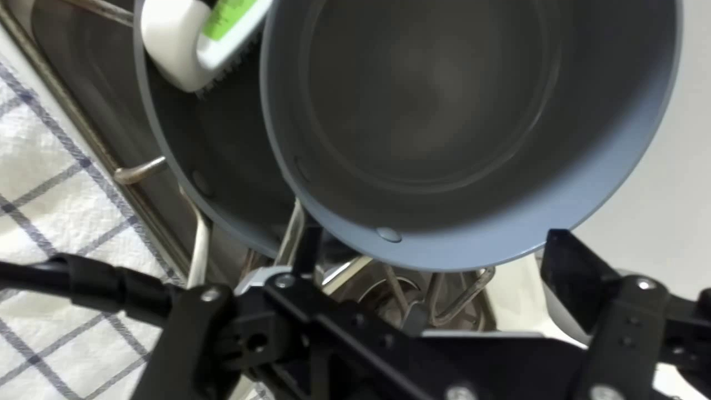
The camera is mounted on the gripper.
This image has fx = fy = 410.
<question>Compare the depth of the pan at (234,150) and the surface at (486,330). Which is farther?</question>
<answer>surface at (486,330)</answer>
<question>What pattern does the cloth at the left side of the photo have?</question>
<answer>Dark grid lines on white</answer>
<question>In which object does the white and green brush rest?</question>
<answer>The dark pan at the upper left</answer>
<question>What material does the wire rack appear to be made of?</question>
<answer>The wire rack appears to be made of metal.</answer>
